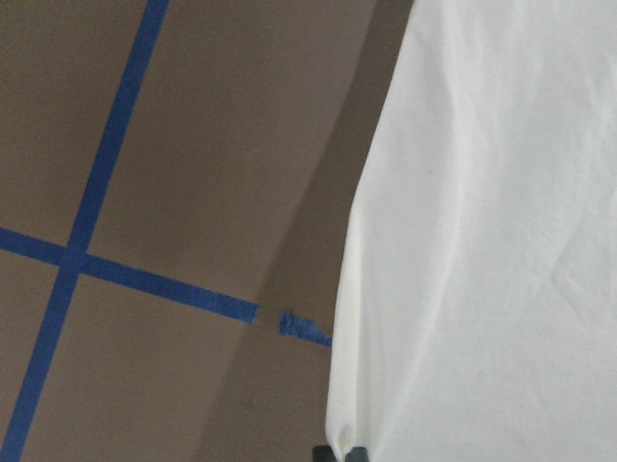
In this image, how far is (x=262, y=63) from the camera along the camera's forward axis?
219 millimetres

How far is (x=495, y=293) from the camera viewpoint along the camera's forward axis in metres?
0.216

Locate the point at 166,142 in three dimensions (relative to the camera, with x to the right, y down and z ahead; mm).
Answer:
(-69, -44, 218)

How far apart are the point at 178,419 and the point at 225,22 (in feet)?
0.639

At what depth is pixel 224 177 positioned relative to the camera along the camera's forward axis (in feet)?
0.719

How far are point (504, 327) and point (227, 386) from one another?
0.452 feet

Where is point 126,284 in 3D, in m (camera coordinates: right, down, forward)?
(-0.088, 0.025, 0.217)

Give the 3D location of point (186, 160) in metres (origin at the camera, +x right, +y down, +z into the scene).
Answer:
(-0.060, -0.036, 0.218)

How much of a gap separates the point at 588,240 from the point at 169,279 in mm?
207

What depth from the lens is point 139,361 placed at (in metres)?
0.217

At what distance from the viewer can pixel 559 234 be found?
221 mm

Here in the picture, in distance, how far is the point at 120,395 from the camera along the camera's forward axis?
21.7 centimetres

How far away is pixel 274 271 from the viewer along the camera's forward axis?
220mm

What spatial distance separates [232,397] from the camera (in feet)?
0.717

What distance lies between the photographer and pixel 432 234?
0.209 metres

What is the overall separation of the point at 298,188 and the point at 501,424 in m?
0.152

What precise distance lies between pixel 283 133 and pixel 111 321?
124mm

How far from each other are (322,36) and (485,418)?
203 mm
